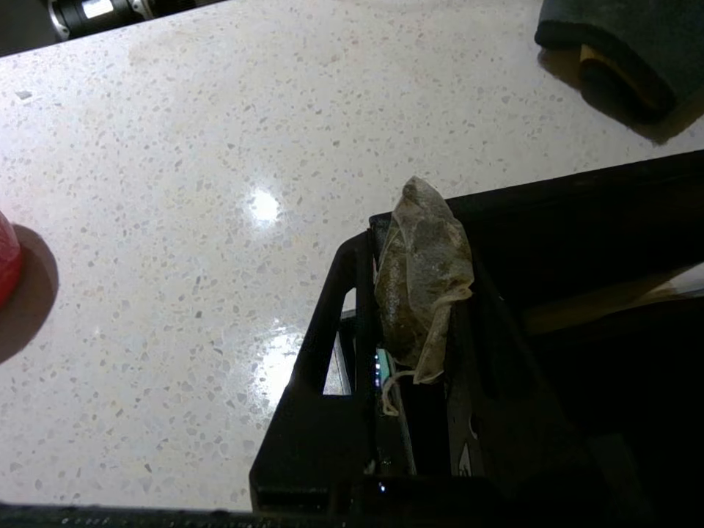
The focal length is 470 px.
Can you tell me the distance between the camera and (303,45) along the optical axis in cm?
29.1

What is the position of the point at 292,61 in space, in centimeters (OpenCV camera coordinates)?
(-3.6, -12.3, 28.7)

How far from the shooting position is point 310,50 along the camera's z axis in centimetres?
28.9

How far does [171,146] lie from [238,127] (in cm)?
3.9

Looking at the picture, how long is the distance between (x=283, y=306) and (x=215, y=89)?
14.9cm

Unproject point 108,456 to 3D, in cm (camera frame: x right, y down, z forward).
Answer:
(-10.4, 8.2, 20.1)

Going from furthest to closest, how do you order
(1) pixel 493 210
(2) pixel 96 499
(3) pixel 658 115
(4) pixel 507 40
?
1. (4) pixel 507 40
2. (3) pixel 658 115
3. (2) pixel 96 499
4. (1) pixel 493 210

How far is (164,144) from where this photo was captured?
0.270 metres

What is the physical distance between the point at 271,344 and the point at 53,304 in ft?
0.376

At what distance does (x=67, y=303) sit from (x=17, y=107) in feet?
0.488

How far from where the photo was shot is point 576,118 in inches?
9.70

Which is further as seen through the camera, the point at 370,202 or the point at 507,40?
the point at 507,40

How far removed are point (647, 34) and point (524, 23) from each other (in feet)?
0.263

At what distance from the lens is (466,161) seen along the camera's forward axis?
24.2 centimetres

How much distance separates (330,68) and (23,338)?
0.217 metres

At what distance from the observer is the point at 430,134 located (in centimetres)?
25.2

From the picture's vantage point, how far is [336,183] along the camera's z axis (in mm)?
245

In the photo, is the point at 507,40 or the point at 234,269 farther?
the point at 507,40

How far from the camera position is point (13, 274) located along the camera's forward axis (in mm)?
228

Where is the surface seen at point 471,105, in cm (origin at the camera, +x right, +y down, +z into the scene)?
(6.5, -8.8, 25.8)

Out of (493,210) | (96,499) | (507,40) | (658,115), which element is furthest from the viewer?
(507,40)

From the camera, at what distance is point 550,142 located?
24.2 centimetres

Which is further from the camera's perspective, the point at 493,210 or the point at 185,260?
the point at 185,260
